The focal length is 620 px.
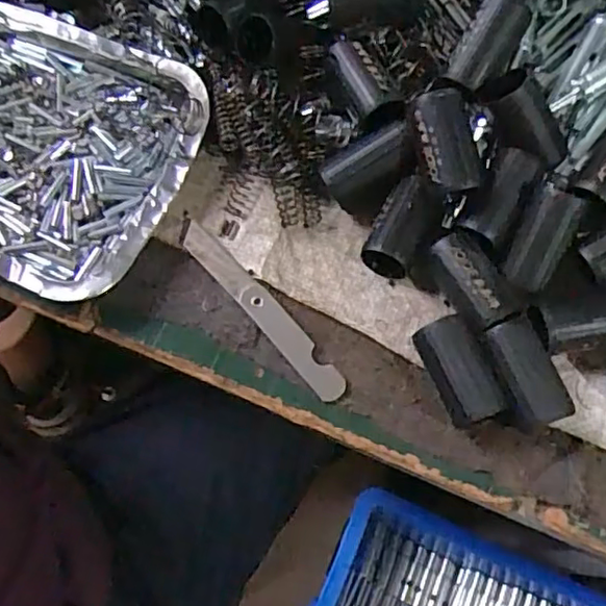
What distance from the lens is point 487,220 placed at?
15.21 inches

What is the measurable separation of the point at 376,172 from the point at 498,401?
0.161 metres

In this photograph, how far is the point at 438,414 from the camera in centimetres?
37.8

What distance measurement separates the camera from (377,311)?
0.401 m

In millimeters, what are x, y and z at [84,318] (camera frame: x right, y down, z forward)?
(-143, 10, 408)

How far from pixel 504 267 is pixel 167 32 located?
304 mm

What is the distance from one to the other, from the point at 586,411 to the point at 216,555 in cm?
32.1

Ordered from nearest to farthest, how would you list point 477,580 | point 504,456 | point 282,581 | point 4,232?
point 504,456
point 4,232
point 477,580
point 282,581

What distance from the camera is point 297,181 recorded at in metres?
0.425

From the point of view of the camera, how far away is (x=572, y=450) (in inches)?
14.41

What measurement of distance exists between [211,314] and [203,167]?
113mm

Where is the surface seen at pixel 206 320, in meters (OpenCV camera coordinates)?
(-0.062, 0.011, 0.402)

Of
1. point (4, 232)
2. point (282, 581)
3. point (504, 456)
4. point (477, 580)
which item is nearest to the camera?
point (504, 456)

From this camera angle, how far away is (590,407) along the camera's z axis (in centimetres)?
37.8

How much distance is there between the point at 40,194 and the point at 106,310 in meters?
0.097

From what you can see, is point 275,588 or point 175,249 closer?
point 175,249

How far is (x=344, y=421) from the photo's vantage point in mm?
377

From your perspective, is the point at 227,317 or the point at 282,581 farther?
the point at 282,581

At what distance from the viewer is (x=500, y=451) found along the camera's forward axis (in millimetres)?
370

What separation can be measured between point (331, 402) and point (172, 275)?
0.135m

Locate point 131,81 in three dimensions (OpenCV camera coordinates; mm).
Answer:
(-121, -157, 442)

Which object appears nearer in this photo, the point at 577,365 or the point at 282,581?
the point at 577,365

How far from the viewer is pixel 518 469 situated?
36.8cm
